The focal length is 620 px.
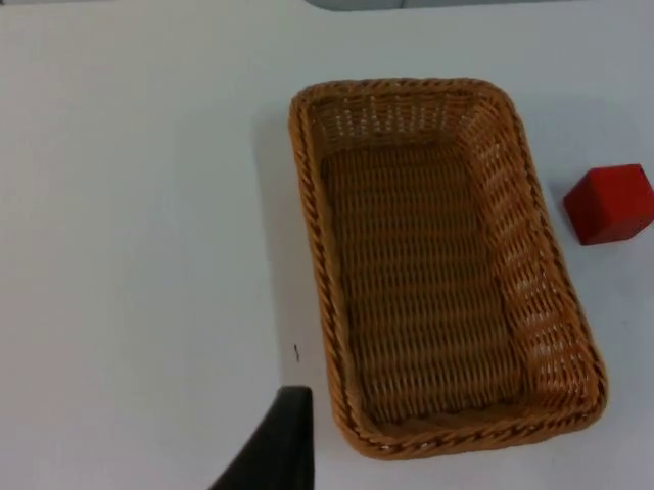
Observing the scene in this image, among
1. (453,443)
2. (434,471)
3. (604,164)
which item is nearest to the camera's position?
(453,443)

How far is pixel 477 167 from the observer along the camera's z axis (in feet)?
1.752

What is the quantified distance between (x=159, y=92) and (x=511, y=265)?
1.085ft

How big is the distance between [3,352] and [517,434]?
34.2 cm

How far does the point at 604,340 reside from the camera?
50.3 centimetres

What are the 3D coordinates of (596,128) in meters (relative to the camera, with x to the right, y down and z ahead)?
(0.255, -0.123, 0.609)

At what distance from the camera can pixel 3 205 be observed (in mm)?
476

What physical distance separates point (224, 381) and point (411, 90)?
269 mm

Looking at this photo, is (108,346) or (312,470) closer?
(312,470)

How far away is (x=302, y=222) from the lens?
510 millimetres

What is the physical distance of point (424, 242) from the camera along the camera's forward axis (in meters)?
0.501

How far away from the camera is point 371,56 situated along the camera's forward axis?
60.7 cm

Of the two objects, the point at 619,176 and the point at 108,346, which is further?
the point at 619,176

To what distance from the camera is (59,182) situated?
1.616ft

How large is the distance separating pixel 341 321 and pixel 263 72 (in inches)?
10.99

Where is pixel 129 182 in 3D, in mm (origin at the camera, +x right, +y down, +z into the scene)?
(-161, -59, 502)

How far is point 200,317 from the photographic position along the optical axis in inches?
18.08

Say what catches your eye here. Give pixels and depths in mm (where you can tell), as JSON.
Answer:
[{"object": "basket", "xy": [312, 256]}, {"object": "cube", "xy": [610, 204], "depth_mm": 507}]
